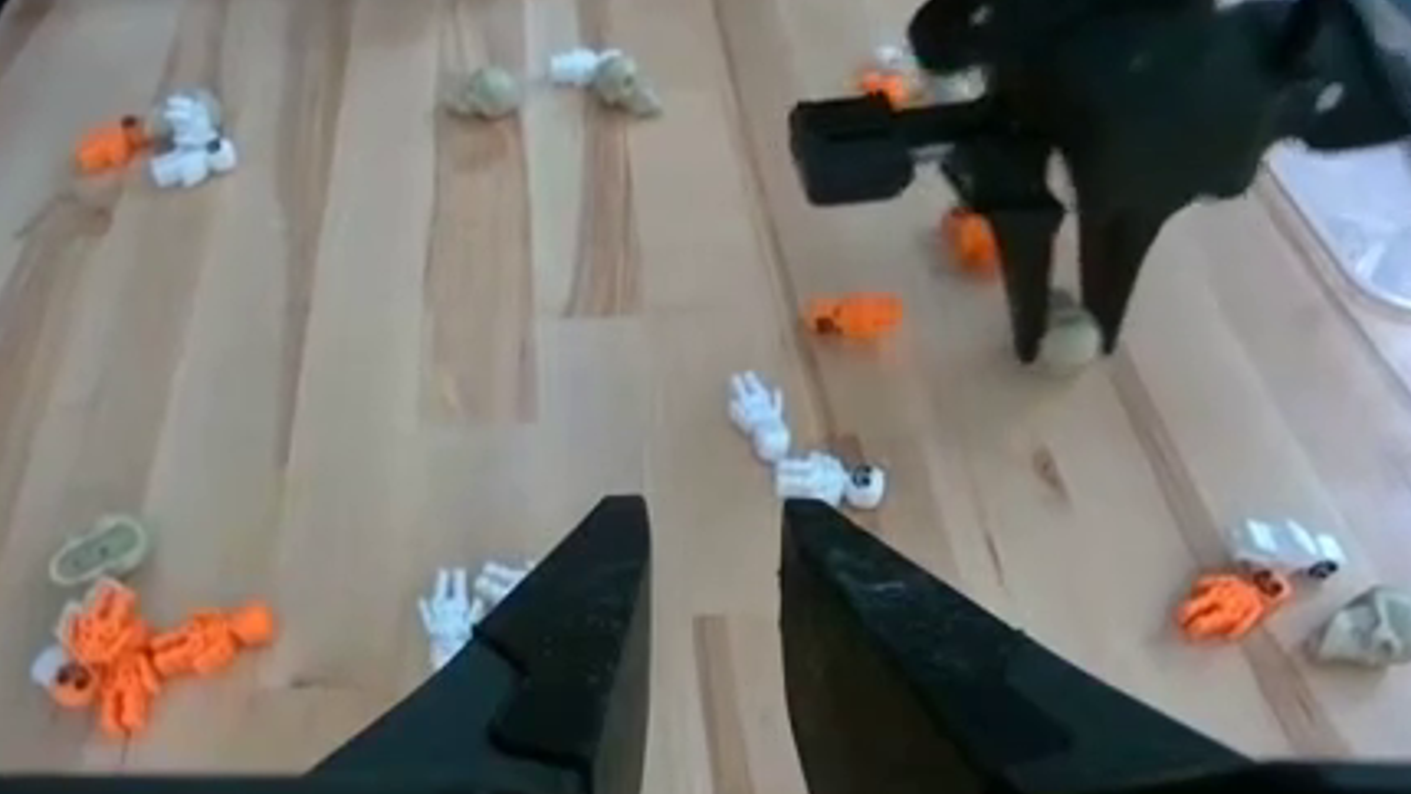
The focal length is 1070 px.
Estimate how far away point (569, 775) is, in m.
0.057
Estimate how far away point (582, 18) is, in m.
0.544
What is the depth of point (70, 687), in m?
0.295
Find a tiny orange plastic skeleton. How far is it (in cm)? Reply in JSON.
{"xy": [1235, 598], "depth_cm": 31.6}
